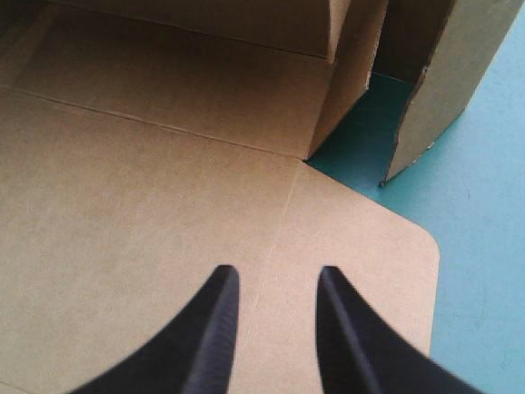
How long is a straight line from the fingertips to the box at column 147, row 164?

Roughly 209 millimeters.

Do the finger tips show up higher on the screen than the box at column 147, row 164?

No.

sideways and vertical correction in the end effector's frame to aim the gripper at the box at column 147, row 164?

87 millimeters left and 26 millimeters down.

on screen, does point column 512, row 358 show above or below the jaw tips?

Below.

